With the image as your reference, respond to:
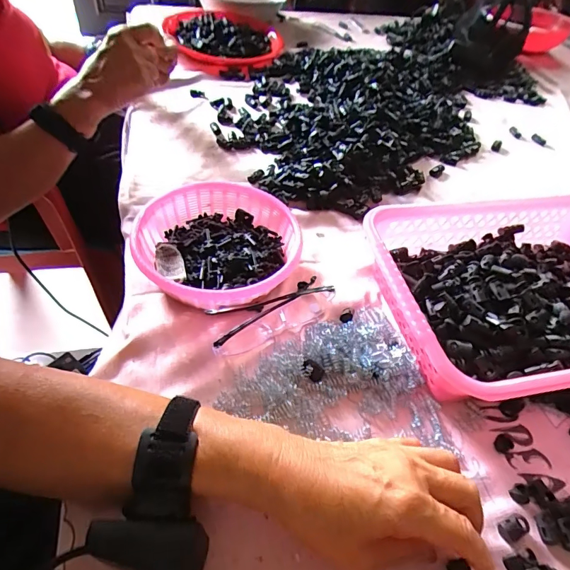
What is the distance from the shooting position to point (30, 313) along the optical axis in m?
0.841

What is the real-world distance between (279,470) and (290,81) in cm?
73.1

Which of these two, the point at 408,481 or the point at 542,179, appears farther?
the point at 542,179

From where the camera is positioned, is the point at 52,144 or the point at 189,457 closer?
the point at 189,457

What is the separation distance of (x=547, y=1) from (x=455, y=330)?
5.223 feet

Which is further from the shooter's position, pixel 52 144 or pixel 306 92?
pixel 306 92

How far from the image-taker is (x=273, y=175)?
0.545 metres

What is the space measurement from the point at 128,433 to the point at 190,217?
275 mm

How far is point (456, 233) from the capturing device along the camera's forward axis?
0.450 metres

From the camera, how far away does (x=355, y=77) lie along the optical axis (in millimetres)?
722

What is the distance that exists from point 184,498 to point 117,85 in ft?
1.539

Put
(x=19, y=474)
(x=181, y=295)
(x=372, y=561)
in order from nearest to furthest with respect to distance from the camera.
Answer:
1. (x=372, y=561)
2. (x=19, y=474)
3. (x=181, y=295)

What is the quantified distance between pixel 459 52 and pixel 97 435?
40.55 inches

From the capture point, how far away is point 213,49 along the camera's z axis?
75.1cm

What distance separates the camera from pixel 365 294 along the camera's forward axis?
1.412ft

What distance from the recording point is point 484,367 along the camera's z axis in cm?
33.2

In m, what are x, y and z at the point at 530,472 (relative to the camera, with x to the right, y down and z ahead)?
(0.197, 0.151, 0.322)

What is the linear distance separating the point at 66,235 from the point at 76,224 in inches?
0.88

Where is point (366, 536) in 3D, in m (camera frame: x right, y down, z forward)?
(0.047, 0.145, 0.229)

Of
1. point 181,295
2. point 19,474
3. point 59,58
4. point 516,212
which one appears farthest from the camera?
point 59,58

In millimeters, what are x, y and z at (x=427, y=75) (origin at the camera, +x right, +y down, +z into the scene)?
(295, -434, 824)

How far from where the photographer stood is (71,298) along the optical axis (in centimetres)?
73.0

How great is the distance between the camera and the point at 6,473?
255mm
